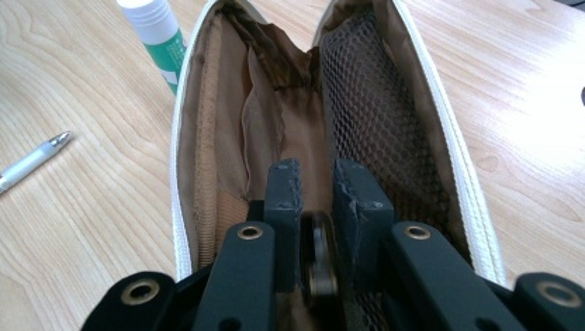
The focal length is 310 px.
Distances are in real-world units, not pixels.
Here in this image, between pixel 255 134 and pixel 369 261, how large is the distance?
11.0 cm

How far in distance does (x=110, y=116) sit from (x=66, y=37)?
13.3cm

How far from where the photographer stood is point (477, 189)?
0.285 feet

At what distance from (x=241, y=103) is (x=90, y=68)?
20.9 cm

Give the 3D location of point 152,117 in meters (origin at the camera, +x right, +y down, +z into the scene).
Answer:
(-0.115, -0.040, 0.251)

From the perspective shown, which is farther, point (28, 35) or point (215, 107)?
point (28, 35)

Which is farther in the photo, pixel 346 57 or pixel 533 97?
pixel 533 97

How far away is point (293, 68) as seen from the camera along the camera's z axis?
0.724 ft

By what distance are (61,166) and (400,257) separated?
0.873 ft

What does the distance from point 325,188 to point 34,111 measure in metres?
0.26

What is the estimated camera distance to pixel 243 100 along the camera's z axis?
17.1cm

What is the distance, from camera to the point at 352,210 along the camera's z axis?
3.12 inches

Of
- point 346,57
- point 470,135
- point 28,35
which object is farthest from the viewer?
point 28,35

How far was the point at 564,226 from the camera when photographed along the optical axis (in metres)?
0.18

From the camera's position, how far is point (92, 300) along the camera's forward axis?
0.610 ft

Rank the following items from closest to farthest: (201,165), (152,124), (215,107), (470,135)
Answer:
(201,165), (215,107), (470,135), (152,124)

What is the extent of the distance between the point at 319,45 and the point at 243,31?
0.05m

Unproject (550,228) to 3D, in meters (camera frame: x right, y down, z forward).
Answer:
(0.156, 0.038, 0.185)

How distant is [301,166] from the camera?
0.21 m

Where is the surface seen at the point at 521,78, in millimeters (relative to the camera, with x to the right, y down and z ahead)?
(180, -69, 240)

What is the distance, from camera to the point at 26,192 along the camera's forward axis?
0.23 metres

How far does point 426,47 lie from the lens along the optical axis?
264 mm

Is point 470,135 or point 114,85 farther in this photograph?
point 114,85
